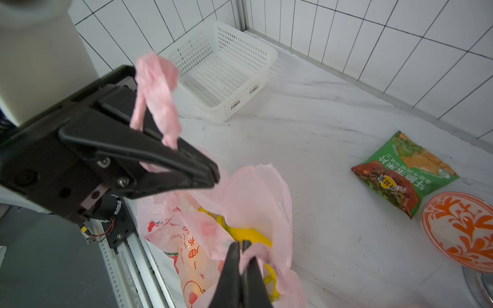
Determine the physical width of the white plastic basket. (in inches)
I'd say 11.0 inches.
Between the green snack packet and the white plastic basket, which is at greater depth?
I think the white plastic basket.
